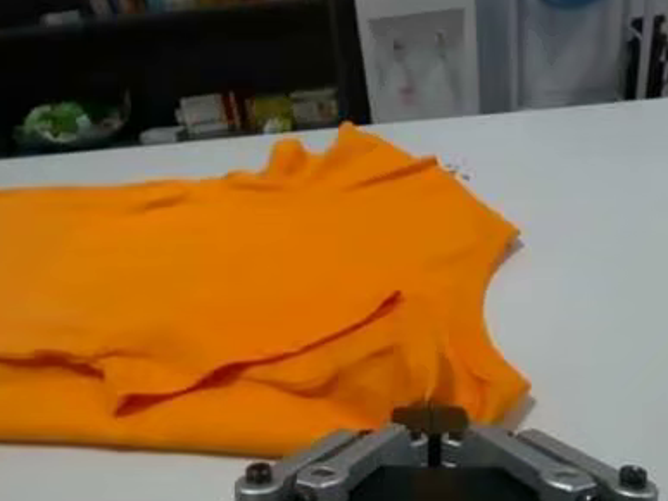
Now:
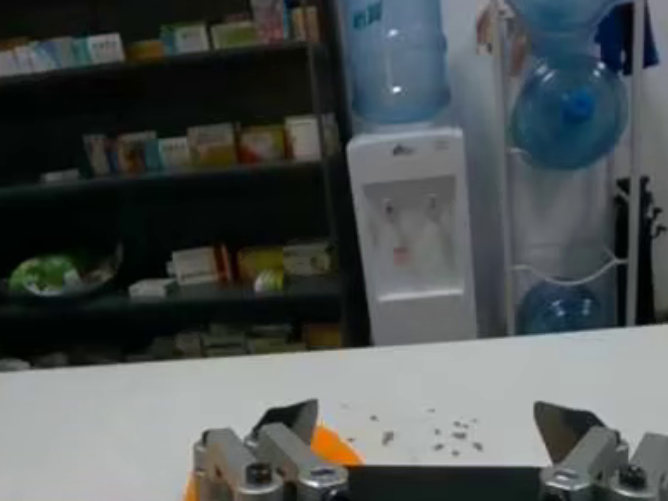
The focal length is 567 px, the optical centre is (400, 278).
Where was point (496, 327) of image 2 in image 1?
hidden
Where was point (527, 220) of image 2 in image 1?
[537, 65]
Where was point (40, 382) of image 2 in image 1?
[76, 160]
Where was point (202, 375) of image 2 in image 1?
[222, 149]
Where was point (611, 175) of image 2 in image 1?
[627, 16]
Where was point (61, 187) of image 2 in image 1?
[62, 28]
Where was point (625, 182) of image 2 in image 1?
[639, 21]
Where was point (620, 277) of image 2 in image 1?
hidden
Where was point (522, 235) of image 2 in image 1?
[531, 82]
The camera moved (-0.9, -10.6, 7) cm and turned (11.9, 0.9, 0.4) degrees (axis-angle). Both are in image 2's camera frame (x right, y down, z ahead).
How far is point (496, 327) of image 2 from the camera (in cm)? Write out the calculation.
Same point in image 1: hidden, so can't triangulate
Estimated depth ≈ 199.3 cm
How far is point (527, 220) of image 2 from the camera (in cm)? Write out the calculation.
Same point in image 1: (537, 65)
Lens distortion: small
With the camera's turn undone = (537, 65) rotated by (-11.9, -0.9, -0.4) degrees = (520, 191)
Parallax in y = 191 − 220 = -29 px
Pixels from centre = 191 − 278 = -87 px
Depth = (focal length × move down − pixels from centre × move ahead) ÷ parallax = (567 × (-10.6) − (-87) × 7) ÷ (-29) = (-6010.2 − (-609)) ÷ (-29) = -5401.2 ÷ (-29) = 186.2 cm
